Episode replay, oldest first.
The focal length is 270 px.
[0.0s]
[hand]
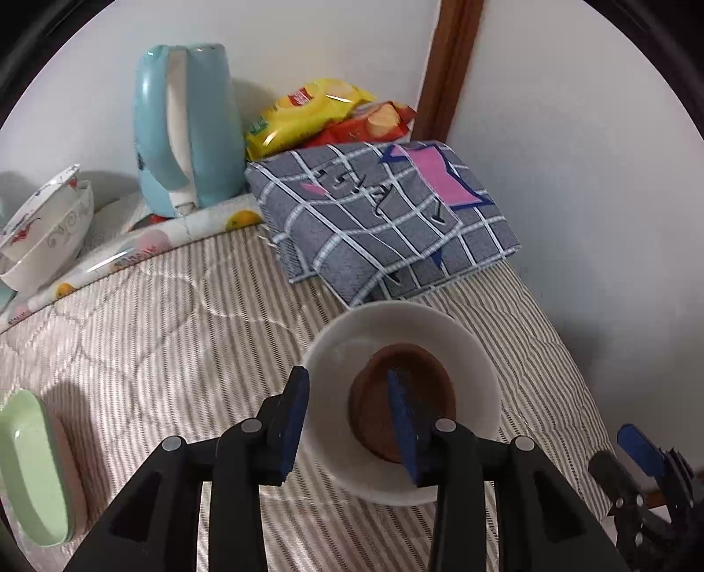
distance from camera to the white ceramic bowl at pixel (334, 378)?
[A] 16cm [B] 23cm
A
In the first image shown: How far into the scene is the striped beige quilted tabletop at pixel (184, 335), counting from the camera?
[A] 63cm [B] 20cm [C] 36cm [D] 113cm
B
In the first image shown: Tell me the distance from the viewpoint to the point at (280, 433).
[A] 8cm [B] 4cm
A
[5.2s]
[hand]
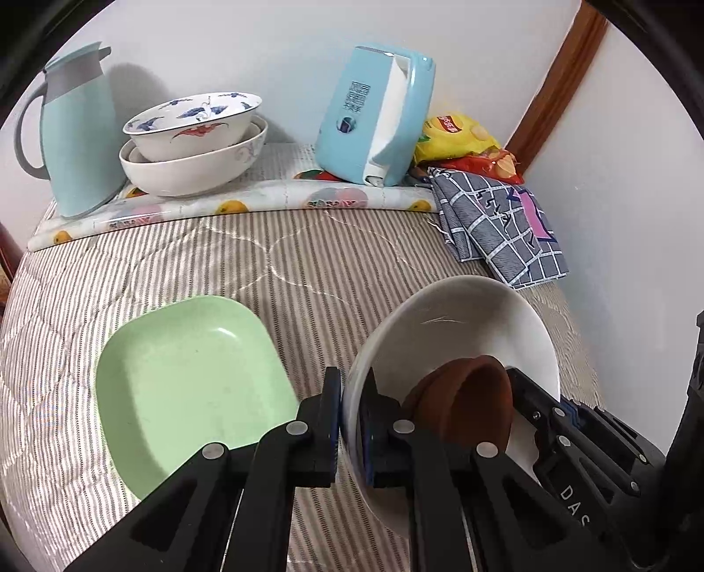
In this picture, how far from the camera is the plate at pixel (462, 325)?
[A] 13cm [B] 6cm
A
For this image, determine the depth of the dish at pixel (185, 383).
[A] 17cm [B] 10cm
A
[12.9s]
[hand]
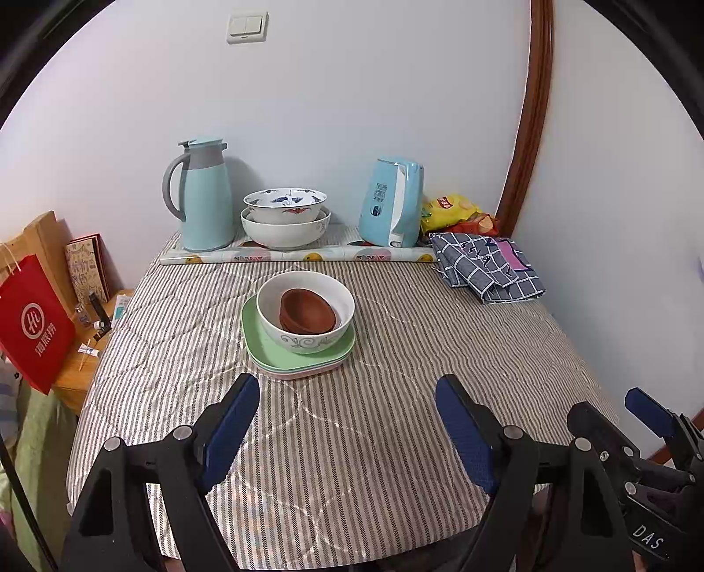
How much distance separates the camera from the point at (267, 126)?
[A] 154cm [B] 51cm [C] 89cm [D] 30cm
B
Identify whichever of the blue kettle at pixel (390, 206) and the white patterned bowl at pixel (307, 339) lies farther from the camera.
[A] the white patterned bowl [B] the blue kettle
B
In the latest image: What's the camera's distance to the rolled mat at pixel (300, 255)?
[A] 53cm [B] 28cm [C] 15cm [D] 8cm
A
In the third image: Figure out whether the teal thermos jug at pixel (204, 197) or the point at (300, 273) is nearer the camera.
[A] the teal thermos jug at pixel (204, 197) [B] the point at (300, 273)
B
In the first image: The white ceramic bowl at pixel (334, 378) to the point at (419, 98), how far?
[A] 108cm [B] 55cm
B
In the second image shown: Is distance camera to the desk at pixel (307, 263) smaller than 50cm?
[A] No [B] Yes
B
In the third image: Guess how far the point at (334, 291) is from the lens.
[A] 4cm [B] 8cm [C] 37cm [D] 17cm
C
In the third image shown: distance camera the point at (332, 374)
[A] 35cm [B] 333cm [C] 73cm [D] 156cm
A
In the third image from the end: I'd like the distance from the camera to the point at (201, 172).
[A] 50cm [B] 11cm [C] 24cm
C
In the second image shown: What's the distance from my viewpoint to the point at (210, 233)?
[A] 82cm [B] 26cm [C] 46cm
B
